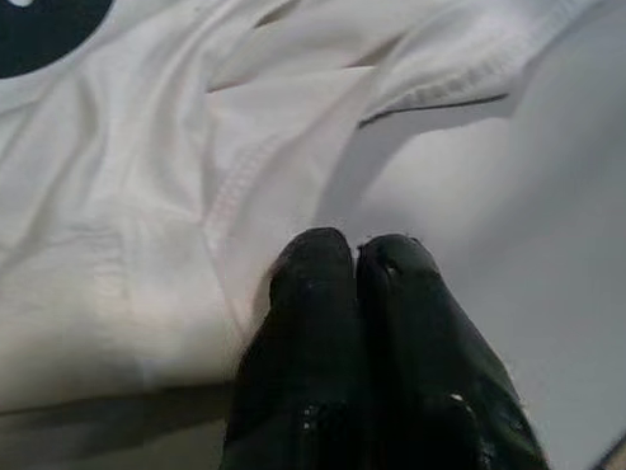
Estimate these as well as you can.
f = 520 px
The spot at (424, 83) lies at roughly 0.13m from the camera.
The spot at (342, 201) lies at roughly 0.12m from the camera.
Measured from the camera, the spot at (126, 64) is 0.14m away.
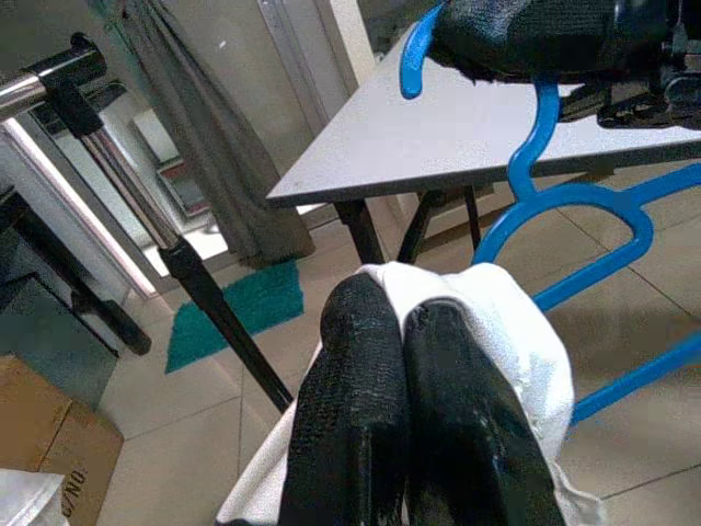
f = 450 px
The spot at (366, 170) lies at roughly 0.49m from the camera.
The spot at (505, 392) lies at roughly 0.06m from the camera.
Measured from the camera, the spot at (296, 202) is 0.52m away.
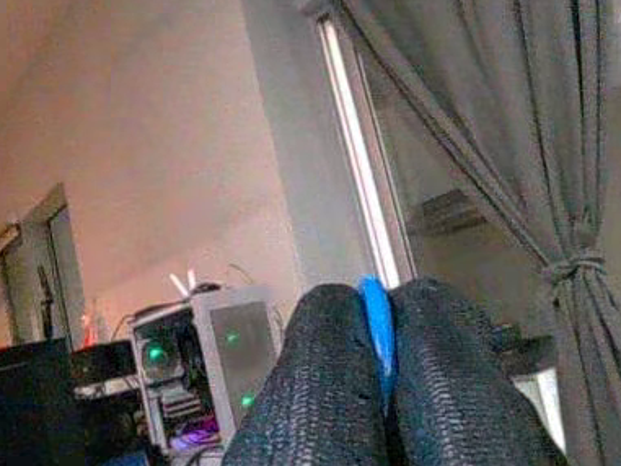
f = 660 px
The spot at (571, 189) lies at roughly 1.29m from the camera.
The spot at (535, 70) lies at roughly 1.31m from the camera.
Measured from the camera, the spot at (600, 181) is 1.26m away.
